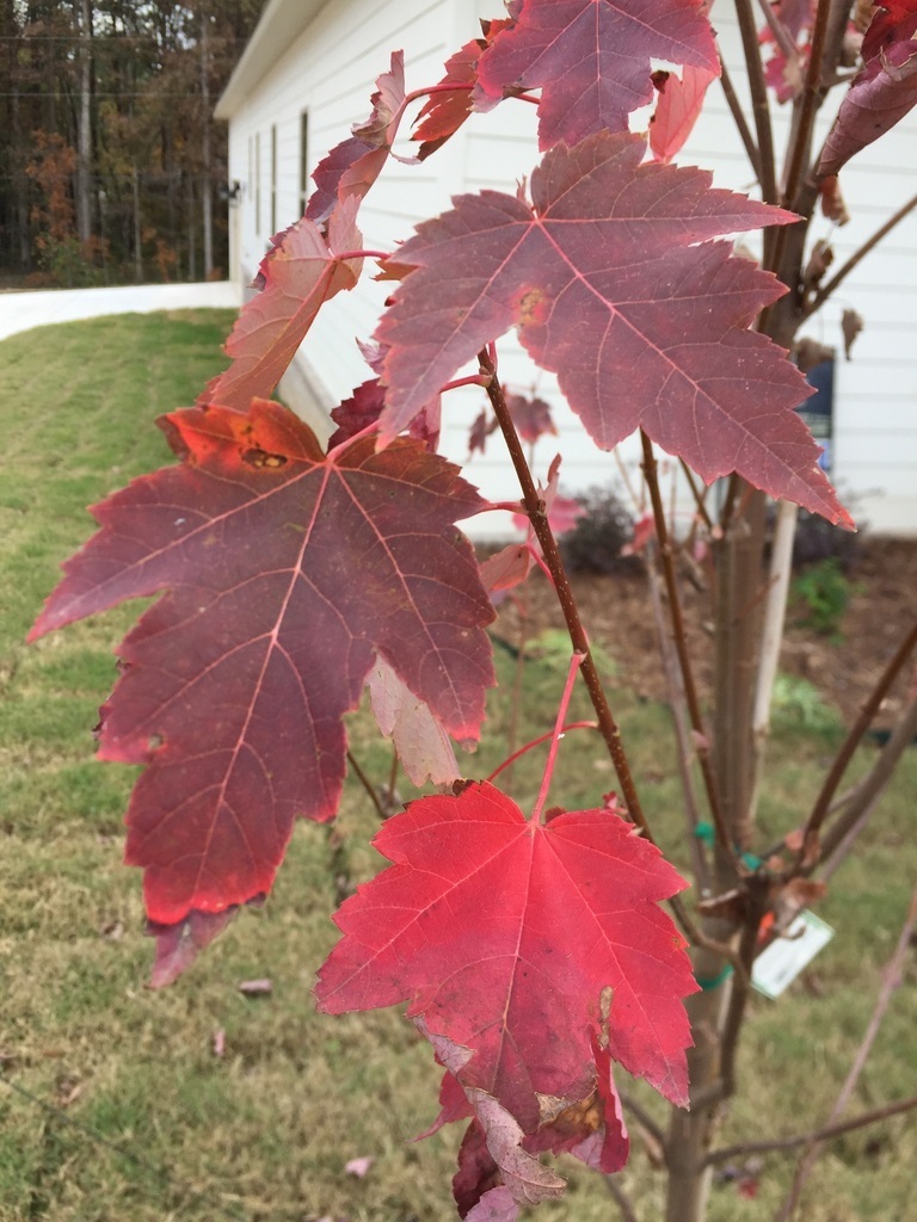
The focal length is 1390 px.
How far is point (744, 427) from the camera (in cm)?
29.4
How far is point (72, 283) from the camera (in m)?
0.504
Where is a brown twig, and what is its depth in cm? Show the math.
Position in the image: (566, 598)
Edges: (481, 352), (654, 844)
Size in pixels = √((654 - 481)² + (844 - 352)²) = 522 px
Real size ≈ 12.3 cm
Depth = focal length × real size / size in pixels = 1390 × 12.3 / 522 = 32.8 cm
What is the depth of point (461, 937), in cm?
32.0
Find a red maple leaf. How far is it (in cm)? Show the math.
Position in the image: (266, 635)
Edges: (149, 914), (359, 440)
Size in pixels = √((359 - 149)² + (914 - 440)²) = 518 px
Real size ≈ 11.1 cm
Depth = focal length × real size / size in pixels = 1390 × 11.1 / 518 = 29.8 cm
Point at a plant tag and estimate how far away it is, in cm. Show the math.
Position in the image: (791, 954)
Edges: (757, 988), (822, 920)
Size in pixels = √((822 - 757)² + (988 - 920)²) = 94 px
Real size ≈ 6.1 cm
Depth = focal length × real size / size in pixels = 1390 × 6.1 / 94 = 90.2 cm
